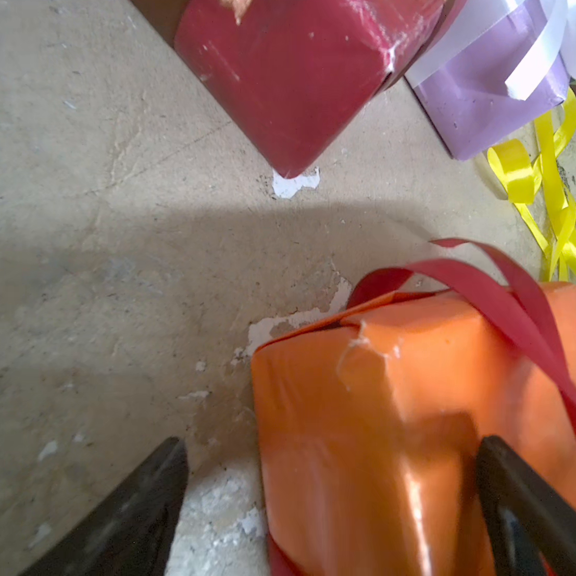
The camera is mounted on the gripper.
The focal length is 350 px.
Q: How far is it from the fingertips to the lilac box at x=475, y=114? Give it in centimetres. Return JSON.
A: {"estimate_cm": 22.2}
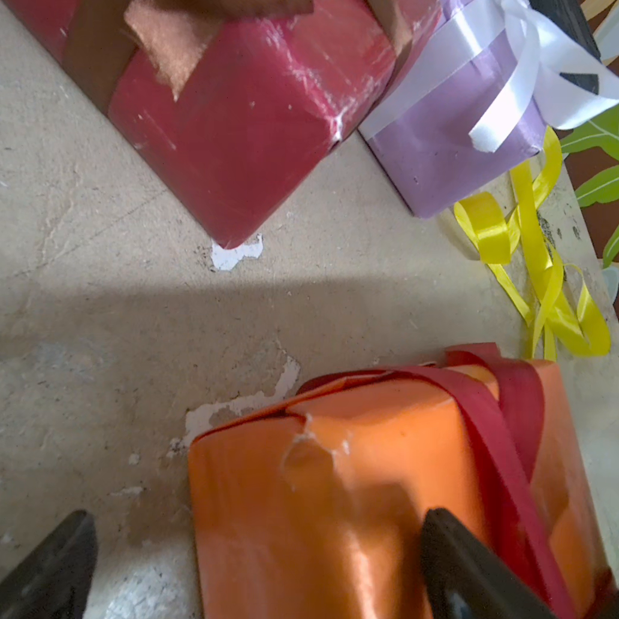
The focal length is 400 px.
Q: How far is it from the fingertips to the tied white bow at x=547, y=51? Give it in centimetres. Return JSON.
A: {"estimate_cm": 27.0}
